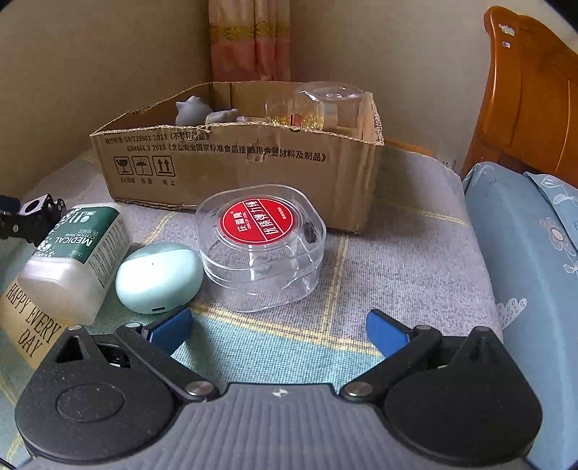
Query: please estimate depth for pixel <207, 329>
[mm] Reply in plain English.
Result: Looking through the camera, pixel <207, 329> is about 145 millimeters away.
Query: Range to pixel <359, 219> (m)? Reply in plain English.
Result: Seen from the camera, pixel <359, 219> lies at a depth of 0.188 meters.
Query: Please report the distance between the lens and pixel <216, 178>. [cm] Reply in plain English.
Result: The z-distance from the camera to pixel <216, 178> is 19.3 centimeters.
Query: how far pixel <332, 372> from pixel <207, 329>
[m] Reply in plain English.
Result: Taking depth into account, pixel <332, 372> and pixel <207, 329> are 0.073 meters apart.
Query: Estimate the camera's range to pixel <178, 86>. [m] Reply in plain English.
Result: Pixel <178, 86> appears at a camera distance of 0.605 meters.
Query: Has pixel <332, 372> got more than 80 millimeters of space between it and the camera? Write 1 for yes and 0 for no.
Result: 1
